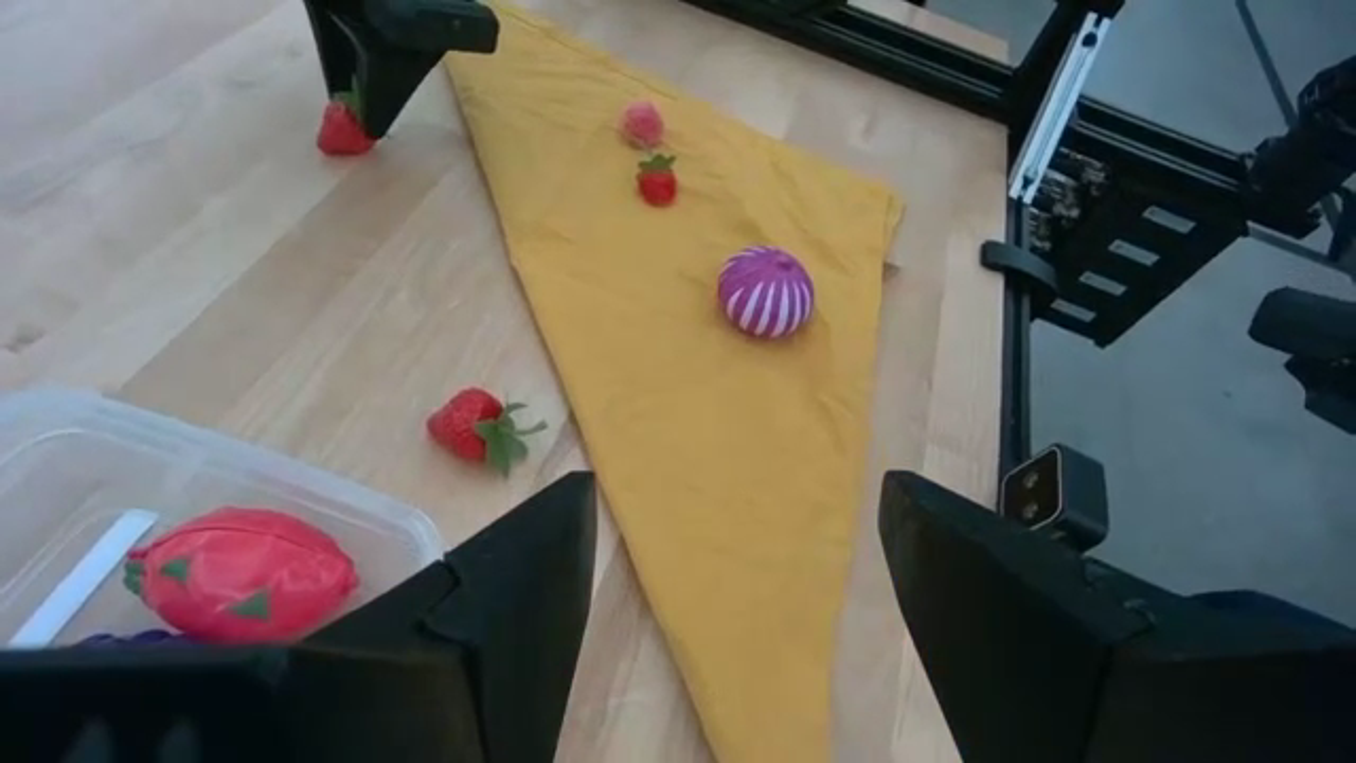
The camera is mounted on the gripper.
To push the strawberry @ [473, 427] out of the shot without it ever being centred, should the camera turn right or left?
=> right
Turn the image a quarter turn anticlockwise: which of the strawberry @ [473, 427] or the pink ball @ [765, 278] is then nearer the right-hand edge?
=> the strawberry
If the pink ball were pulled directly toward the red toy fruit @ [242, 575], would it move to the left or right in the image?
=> left
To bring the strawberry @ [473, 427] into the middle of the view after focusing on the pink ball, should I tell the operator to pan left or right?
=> left
